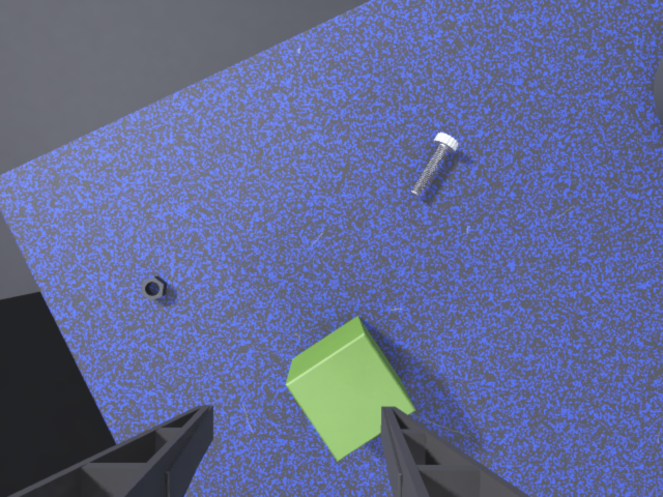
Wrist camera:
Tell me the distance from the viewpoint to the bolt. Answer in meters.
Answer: 0.265
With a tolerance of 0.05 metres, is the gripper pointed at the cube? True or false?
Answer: true
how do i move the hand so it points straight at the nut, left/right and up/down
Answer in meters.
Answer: 0.105 to the left, 0.013 up
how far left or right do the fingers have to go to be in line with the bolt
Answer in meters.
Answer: 0.071 to the right
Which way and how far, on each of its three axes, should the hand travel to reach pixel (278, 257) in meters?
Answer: 0.025 to the left, 0.034 up, 0.156 forward
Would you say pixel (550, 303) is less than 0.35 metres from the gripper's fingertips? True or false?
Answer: true
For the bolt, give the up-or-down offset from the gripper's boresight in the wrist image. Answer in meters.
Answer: 0.093 up
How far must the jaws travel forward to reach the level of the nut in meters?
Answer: 0.151
